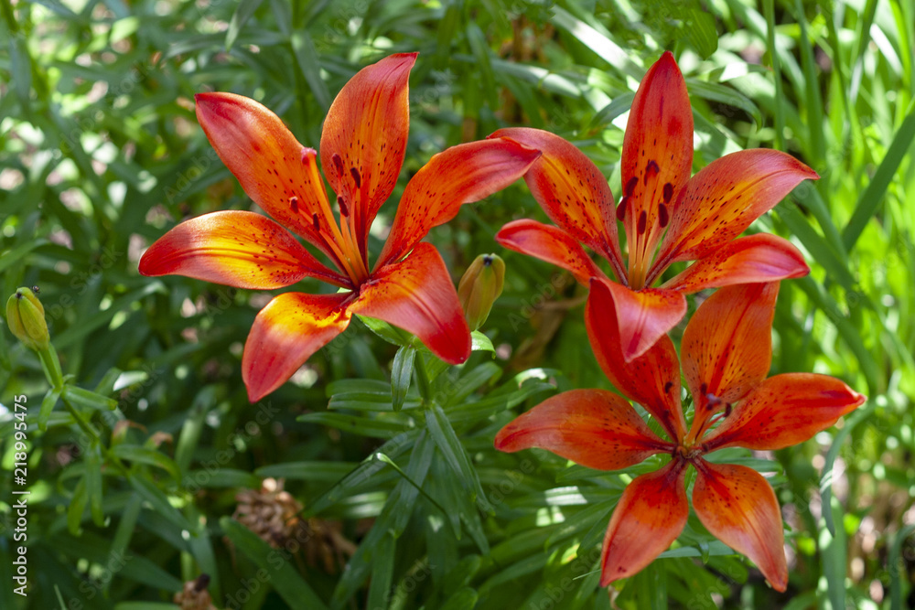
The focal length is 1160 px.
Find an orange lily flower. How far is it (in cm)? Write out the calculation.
Pixel: (340, 240)
Edges: (143, 272), (532, 149)
Apparent size = sqrt((532 - 143)^2 + (272 - 149)^2) = 408 px
Actual size ≈ 12.8 cm
Distance from the camera = focal length * actual size / apparent size = 1160 * 12.8 / 408 = 36.4 cm
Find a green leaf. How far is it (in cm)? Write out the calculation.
Pixel: (456, 455)
Edges: (430, 408), (487, 511)
Apparent size = sqrt((487 - 430)^2 + (511 - 408)^2) = 118 px
Actual size ≈ 4.0 cm
Distance from the camera = focal length * actual size / apparent size = 1160 * 4.0 / 118 = 39.3 cm
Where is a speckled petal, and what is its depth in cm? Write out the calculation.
Pixel: (235, 253)
Edges: (151, 246), (349, 281)
Apparent size = sqrt((349 - 151)^2 + (281 - 246)^2) = 201 px
Actual size ≈ 6.1 cm
Distance from the camera = focal length * actual size / apparent size = 1160 * 6.1 / 201 = 35.2 cm
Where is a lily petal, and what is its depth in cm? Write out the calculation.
Pixel: (655, 154)
Edges: (640, 258), (668, 51)
Apparent size = sqrt((668 - 640)^2 + (258 - 51)^2) = 209 px
Actual size ≈ 6.5 cm
Distance from the camera = focal length * actual size / apparent size = 1160 * 6.5 / 209 = 36.1 cm
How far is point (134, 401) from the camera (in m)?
0.56
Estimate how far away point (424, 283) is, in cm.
32.9
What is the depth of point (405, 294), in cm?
32.9
